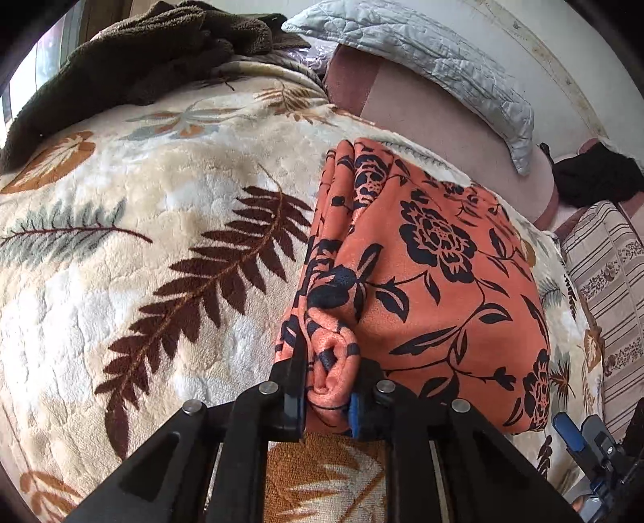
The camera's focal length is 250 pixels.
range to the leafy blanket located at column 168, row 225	5.4 inches.
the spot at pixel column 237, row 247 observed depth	6.1 inches.
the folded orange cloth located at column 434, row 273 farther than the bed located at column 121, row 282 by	1.4 inches.
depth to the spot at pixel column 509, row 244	7.7 inches.
